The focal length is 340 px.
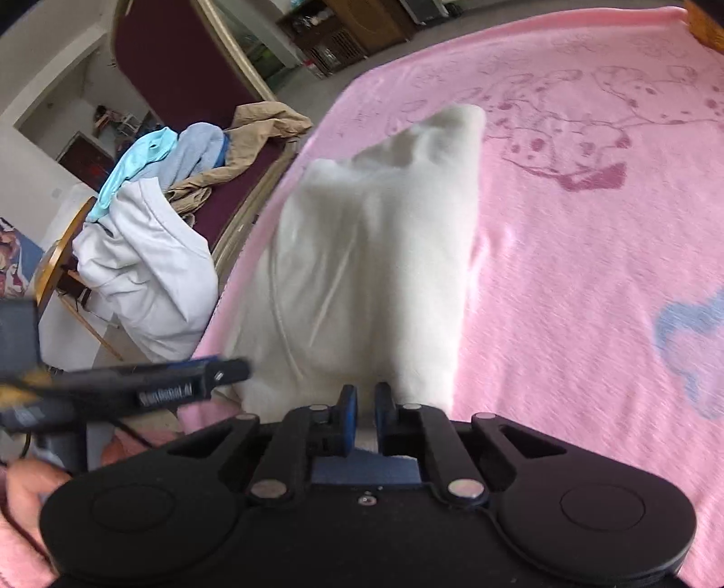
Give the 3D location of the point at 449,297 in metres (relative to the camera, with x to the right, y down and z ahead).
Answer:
(0.039, -0.007, 0.163)

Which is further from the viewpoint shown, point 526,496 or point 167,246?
point 167,246

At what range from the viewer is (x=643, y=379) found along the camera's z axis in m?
0.11

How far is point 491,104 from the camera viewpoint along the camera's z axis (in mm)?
258

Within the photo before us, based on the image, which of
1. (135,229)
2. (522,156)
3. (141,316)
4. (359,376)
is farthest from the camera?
(141,316)

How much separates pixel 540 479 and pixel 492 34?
0.52 meters

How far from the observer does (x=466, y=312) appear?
18.0 cm

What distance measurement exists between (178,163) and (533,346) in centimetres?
45.0

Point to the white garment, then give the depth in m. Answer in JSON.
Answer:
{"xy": [376, 272], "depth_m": 0.182}

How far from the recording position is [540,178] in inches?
7.56

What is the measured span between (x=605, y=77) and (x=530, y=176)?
0.16 m

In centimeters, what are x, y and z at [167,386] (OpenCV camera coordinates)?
(-11.7, 4.3, 16.6)

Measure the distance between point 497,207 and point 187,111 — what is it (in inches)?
25.80

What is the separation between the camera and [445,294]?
0.536 ft

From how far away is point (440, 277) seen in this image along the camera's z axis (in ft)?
0.54

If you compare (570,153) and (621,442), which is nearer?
(621,442)

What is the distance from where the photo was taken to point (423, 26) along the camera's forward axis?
1586 mm

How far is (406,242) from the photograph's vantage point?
0.17m
